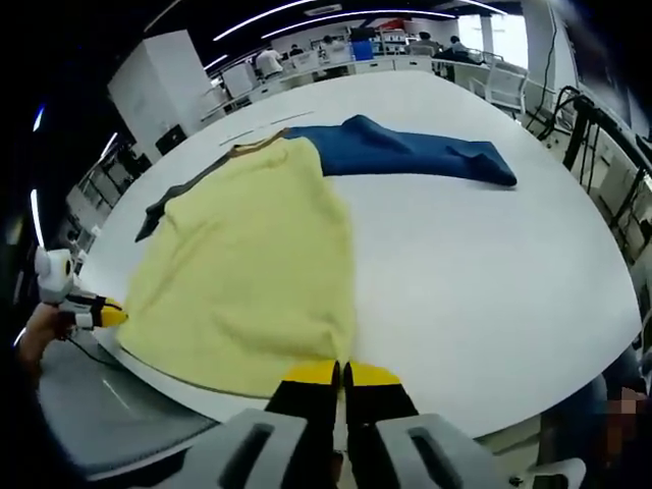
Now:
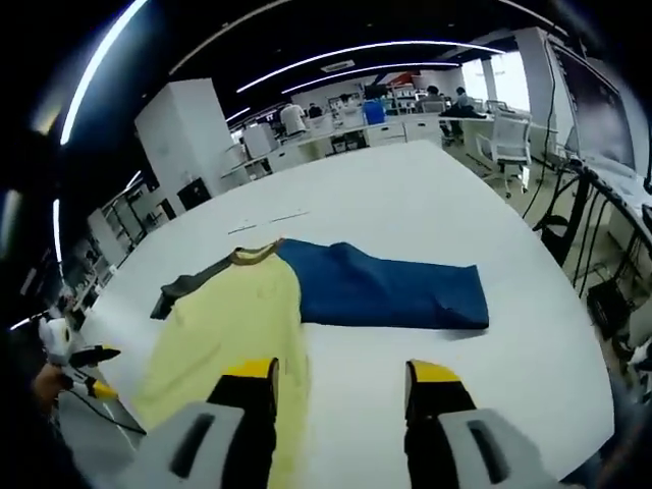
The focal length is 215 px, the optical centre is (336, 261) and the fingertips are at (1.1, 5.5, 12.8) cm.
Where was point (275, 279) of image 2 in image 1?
[287, 149]
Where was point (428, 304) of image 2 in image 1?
[454, 157]
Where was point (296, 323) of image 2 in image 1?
[321, 176]
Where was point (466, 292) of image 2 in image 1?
[488, 154]
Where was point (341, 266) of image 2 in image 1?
[360, 134]
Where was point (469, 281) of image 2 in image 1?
[487, 149]
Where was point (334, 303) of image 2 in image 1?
[358, 158]
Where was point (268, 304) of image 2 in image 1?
[282, 168]
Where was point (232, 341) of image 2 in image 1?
[242, 214]
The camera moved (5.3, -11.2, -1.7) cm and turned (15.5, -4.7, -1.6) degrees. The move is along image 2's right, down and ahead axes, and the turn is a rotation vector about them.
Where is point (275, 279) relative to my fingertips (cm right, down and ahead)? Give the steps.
In image 1: (287, 149)
Lens distortion: too large to triangulate
Depth ≈ 34.4 cm
Right of the camera ≈ -10.1 cm
Down from the camera ≈ 3.0 cm
Offset = (right, down, depth) − fingertips = (-10.1, 3.0, 34.4) − (1.1, 5.5, 12.8) = (-11.2, -2.5, 21.6) cm
Between the fingers? no
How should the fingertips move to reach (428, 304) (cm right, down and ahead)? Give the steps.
In image 1: (454, 157)
Lens distortion: too large to triangulate
Depth ≈ 23.3 cm
Right of the camera ≈ 10.7 cm
Down from the camera ≈ 5.0 cm
Offset = (right, down, depth) − fingertips = (10.7, 5.0, 23.3) − (1.1, 5.5, 12.8) = (9.6, -0.5, 10.5) cm
Between the fingers? no
